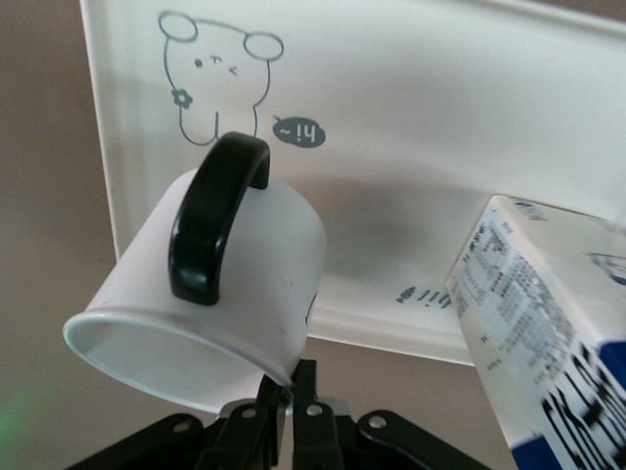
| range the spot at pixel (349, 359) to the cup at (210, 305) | 19.7 cm |
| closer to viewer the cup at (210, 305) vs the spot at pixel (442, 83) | The cup at (210, 305) |
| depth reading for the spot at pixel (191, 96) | 19.3 cm |
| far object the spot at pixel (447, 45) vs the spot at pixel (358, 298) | The spot at pixel (358, 298) |
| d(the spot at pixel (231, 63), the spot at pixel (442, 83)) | 10.3 cm |
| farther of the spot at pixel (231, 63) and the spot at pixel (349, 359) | The spot at pixel (349, 359) |
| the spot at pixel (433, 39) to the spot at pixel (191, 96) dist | 12.1 cm |
